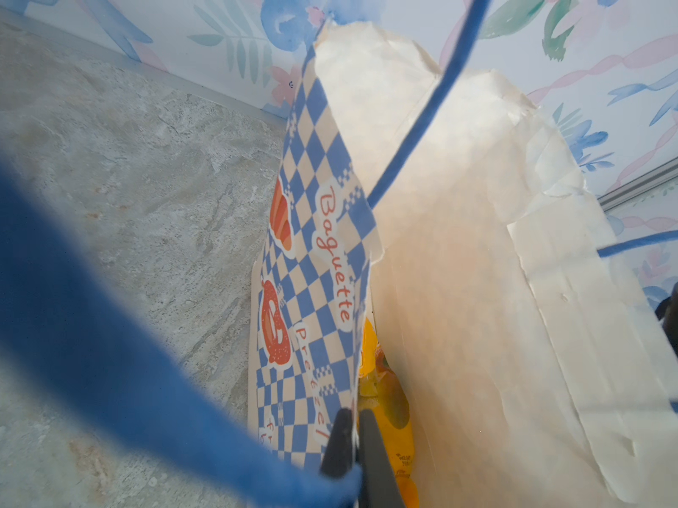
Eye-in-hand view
larger camera distance the spot at pixel column 463, row 413 or the spot at pixel column 141, row 454	spot at pixel column 141, row 454
larger camera distance the spot at pixel column 212, row 382 or the spot at pixel column 242, row 192	spot at pixel column 242, row 192
larger camera distance the spot at pixel column 659, row 268 or the spot at pixel column 165, row 338	spot at pixel column 659, row 268
measured depth of the spot at pixel column 158, row 327 (centimeters)	28.7
distance the spot at pixel column 158, row 327 to the spot at pixel column 242, row 192 (centimeters)	17.7
